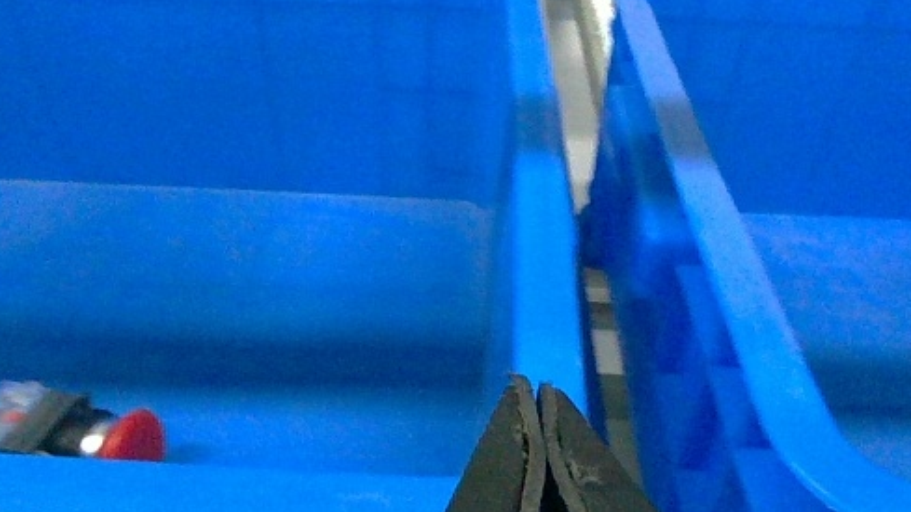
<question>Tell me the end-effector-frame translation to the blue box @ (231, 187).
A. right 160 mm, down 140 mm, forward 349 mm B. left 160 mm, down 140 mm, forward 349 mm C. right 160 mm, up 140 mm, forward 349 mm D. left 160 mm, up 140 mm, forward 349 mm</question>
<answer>B</answer>
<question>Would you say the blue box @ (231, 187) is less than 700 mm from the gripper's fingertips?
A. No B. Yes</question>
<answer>B</answer>
